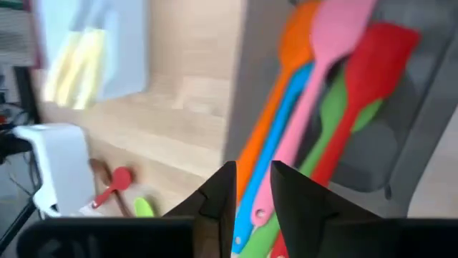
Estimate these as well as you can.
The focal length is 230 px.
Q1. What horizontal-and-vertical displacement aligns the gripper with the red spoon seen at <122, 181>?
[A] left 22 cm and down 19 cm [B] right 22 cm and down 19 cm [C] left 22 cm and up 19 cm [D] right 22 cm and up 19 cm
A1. A

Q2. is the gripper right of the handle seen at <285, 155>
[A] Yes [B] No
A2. B

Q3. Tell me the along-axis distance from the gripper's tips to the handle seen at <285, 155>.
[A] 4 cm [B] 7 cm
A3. B

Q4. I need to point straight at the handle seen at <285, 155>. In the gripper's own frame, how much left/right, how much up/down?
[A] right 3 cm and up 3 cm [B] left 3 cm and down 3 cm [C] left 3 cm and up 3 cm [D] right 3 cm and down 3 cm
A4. D

